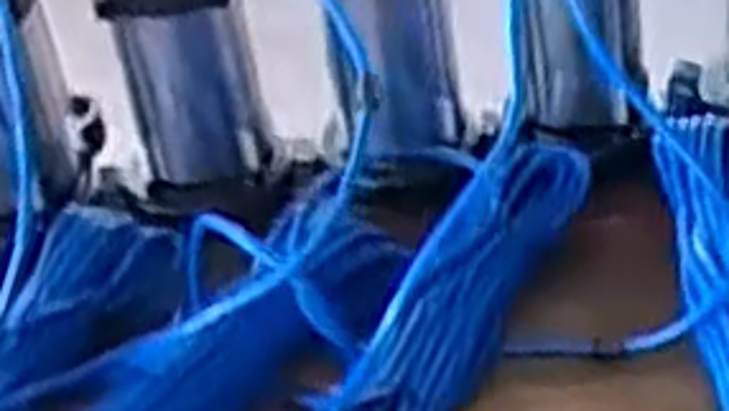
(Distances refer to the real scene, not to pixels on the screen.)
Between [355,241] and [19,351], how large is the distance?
220mm

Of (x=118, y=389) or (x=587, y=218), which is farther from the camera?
(x=587, y=218)

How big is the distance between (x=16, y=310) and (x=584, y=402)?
14.20 inches

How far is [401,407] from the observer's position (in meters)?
0.978

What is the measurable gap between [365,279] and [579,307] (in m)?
0.150

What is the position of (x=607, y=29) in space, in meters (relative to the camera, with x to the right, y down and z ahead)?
(0.169, -0.122, 1.165)

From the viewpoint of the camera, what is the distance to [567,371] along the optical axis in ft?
3.527

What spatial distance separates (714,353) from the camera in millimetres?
983

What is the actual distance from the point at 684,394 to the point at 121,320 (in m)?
0.384

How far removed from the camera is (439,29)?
119.6 cm

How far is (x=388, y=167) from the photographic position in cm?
114.9

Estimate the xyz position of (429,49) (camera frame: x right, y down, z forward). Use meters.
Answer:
(0.046, -0.110, 1.201)

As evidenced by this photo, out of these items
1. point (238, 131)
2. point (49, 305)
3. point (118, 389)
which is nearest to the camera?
point (118, 389)

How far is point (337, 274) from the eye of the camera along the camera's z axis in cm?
108.9

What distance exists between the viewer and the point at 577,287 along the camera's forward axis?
114.0cm

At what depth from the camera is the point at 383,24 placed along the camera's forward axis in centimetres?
119.6

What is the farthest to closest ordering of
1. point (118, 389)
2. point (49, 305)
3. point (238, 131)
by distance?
point (238, 131), point (49, 305), point (118, 389)

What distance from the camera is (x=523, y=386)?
106.6 centimetres

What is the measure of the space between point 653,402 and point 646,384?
0.055ft

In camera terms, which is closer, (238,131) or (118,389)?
(118,389)

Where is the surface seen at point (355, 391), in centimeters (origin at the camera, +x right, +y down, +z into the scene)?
(-0.5, 10.5, 96.2)

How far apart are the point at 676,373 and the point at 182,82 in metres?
0.400

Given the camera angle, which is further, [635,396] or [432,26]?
[432,26]
